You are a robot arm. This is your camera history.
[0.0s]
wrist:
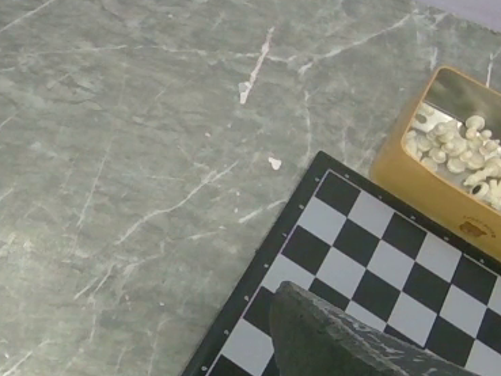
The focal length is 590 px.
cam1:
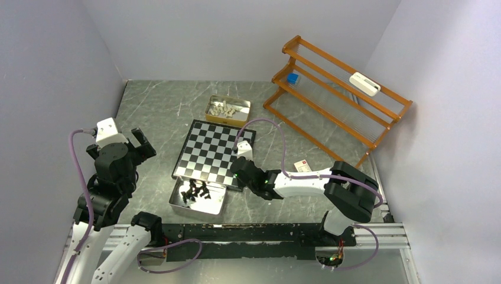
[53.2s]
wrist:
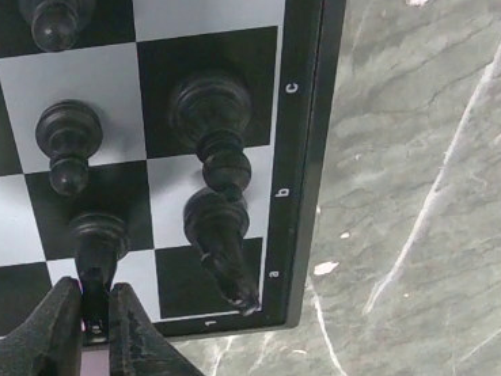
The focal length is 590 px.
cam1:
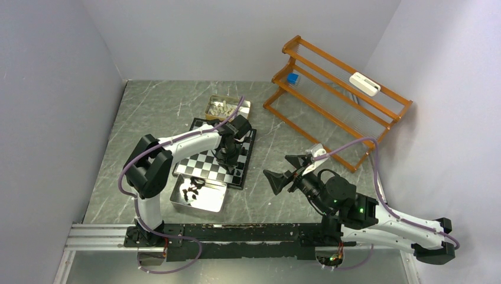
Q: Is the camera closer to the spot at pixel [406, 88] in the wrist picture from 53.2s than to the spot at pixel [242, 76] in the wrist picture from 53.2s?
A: No.
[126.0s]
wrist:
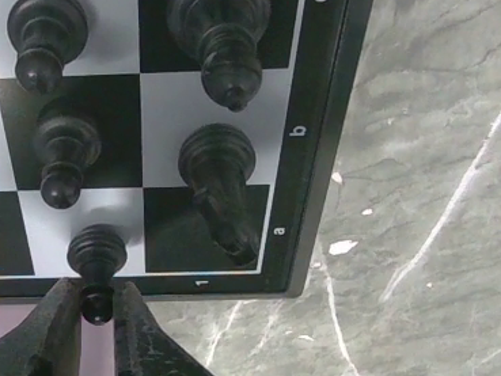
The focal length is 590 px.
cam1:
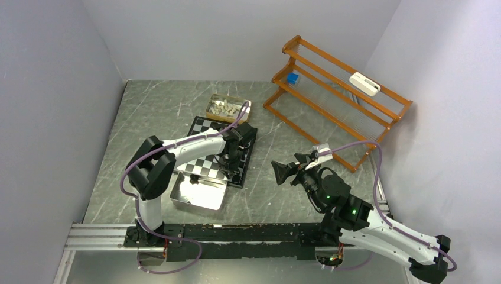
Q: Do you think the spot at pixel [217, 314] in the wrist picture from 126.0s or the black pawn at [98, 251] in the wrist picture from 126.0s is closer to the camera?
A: black pawn at [98, 251] in the wrist picture from 126.0s
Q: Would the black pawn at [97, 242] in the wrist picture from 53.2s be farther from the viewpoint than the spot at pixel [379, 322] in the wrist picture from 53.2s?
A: No.
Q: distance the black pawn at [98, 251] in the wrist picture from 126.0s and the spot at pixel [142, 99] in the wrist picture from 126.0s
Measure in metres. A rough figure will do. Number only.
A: 0.04
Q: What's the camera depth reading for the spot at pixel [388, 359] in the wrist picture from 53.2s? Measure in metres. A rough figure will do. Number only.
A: 0.26
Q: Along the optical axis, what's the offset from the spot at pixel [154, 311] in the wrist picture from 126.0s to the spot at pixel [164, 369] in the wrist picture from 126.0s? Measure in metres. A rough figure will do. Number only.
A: -0.12
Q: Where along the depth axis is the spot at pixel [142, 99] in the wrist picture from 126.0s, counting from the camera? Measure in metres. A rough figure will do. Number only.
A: 0.13
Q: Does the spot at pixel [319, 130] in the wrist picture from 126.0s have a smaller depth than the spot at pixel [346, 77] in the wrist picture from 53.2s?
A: Yes.
